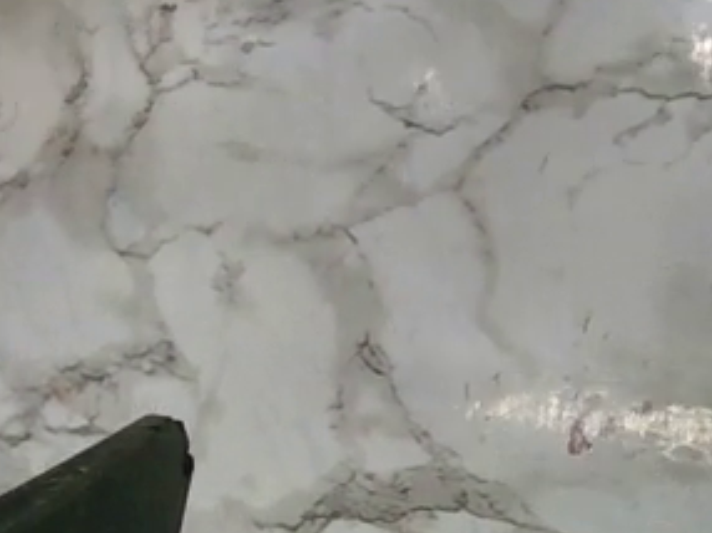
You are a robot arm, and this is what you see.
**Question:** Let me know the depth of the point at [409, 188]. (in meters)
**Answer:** 0.275 m

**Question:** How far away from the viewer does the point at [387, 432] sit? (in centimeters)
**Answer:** 28.9 cm

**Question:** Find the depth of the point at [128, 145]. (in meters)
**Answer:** 0.349 m

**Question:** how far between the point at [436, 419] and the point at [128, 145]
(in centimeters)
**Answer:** 14.9 cm

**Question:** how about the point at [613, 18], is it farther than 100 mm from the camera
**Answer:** yes

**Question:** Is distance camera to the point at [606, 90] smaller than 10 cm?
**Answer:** no

